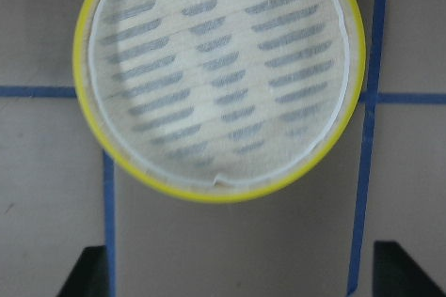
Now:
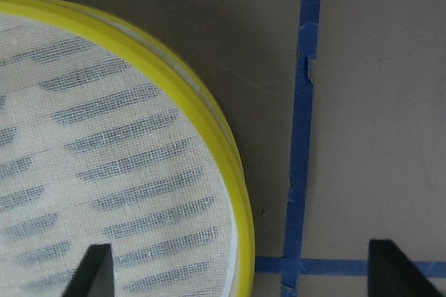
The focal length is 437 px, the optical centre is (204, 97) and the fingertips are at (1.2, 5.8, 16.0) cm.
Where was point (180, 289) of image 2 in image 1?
[310, 100]
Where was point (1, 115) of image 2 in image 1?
out of view
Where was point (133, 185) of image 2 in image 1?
[284, 33]
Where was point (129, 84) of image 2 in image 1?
out of view
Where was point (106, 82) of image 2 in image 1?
out of view
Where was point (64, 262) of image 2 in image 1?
[241, 84]
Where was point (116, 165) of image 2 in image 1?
[275, 21]
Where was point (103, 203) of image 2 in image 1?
[266, 45]
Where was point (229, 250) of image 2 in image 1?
[342, 74]
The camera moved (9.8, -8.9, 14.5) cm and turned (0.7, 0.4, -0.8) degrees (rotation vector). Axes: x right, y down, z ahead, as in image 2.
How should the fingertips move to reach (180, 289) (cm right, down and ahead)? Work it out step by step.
Match in image 1: (310, 100)
Lens distortion: small
With the camera's turn undone = (310, 100) rotated by (-0.7, -0.4, 0.8) degrees = (307, 107)
Shift in y = 107 - 289 = -182 px
Pixels from centre = 107 - 97 = 10 px
Depth = (focal length · move down - pixels from centre · move ahead) / shift = (437 · (-8.9) - 10 · 14.5) / (-182) = (-3889.3 - 145) / (-182) = -4034.3 / (-182) = 22.2 cm
Right of the camera = (x - centre x) · depth / focal length = (180 - 204) · 22.2 / 437 = -1.2 cm
Down from the camera = (y - centre y) · depth / focal length = (289 - 97) · 22.2 / 437 = 9.8 cm
From the fingertips = (right, down, depth) - fingertips = (-1.2, 9.8, 22.2) - (1.2, 5.8, 16.0) = (-2.4, 4.0, 6.2) cm
Between the fingers? no
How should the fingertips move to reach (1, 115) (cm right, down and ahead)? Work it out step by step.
Match in image 1: out of view, so can't triangulate
Estimated depth ≈ 20.4 cm
Right of the camera = (x - centre x) · depth / focal length = (1 - 204) · 20.4 / 437 = -9.5 cm
Down from the camera = (y - centre y) · depth / focal length = (115 - 97) · 20.4 / 437 = 0.8 cm
From the fingertips = (right, down, depth) - fingertips = (-9.5, 0.8, 20.4) - (1.2, 5.8, 16.0) = (-10.7, -5.0, 4.4) cm
Between the fingers? no
